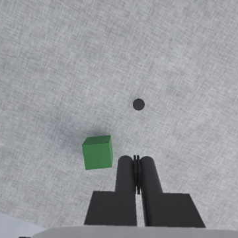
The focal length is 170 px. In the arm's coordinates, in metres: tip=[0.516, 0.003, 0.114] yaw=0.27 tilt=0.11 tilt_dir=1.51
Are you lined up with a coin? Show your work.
Coin: pixel (138, 104)
Spot straight below the gripper: (129, 130)
Error right in the image: about 0.013 m
Error up in the image: about 0.042 m
Image right, in the arm's axes = (cos(yaw), sin(yaw)) = (cos(0.27), sin(0.27)) = (0.964, 0.267)
Image up, in the arm's axes = (-sin(yaw), cos(yaw)) = (-0.267, 0.964)
Move = error right * image right + error up * image up = 0.013 * (0.964, 0.267) + 0.042 * (-0.267, 0.964) = (0.001, 0.044) m
New position = tip + move = (0.516, 0.003) + (0.001, 0.044) = (0.517, 0.047) m
Distance to move = sqrt(0.001^2 + 0.044^2) = 0.044 m
Lined up (within 0.02 m)? 0.044 >= 0.02, so no
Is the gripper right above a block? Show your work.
Block: pixel (98, 152)
Spot straight below the gripper: (129, 130)
Error right in the image: about -0.044 m
Error up in the image: about -0.023 m
Image right, in the arm's axes = (cos(yaw), sin(yaw)) = (cos(0.27), sin(0.27)) = (0.964, 0.267)
Image up, in the arm's axes = (-sin(yaw), cos(yaw)) = (-0.267, 0.964)
Move = error right * image right + error up * image up = -0.044 * (0.964, 0.267) + (-0.023) * (-0.267, 0.964) = (-0.036, -0.034) m
New position = tip + move = (0.516, 0.003) + (-0.036, -0.034) = (0.480, -0.031) m
Distance to move = sqrt((-0.036)^2 + (-0.034)^2) = 0.050 m
Lined up (within 0.02 m)? 0.050 >= 0.02, so no
